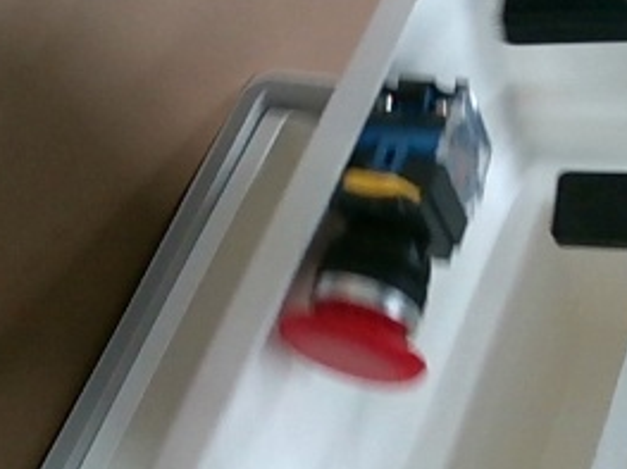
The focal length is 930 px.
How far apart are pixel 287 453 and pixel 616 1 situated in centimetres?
15.4

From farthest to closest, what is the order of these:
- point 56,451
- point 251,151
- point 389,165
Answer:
1. point 251,151
2. point 56,451
3. point 389,165

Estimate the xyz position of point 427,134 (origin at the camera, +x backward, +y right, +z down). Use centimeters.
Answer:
(-26.5, 3.3, -2.9)

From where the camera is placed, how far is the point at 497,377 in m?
0.363

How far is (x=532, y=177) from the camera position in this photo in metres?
0.390

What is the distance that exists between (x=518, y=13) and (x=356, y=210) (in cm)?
6.9

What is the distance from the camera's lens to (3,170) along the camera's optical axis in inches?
13.43

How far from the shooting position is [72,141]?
36.8 cm

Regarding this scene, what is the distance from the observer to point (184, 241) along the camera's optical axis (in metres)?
0.422

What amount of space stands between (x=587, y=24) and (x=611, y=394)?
0.157m

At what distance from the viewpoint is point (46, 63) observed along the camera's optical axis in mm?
348

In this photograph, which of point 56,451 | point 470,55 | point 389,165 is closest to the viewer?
point 389,165

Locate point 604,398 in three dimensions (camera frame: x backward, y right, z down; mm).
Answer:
(-330, 105, 59)

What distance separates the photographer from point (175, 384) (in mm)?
415

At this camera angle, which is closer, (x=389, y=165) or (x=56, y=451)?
(x=389, y=165)

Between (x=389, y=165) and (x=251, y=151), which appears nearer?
(x=389, y=165)

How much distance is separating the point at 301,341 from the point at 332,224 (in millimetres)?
34

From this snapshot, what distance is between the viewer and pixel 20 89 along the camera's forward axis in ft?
1.114

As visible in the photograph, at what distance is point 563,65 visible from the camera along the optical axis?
0.344 m

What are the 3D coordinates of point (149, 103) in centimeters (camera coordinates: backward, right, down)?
(-40.2, -7.1, -5.7)

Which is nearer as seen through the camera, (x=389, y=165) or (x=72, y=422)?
(x=389, y=165)

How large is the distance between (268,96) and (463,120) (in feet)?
0.613

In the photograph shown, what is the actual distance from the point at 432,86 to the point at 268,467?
12.2cm
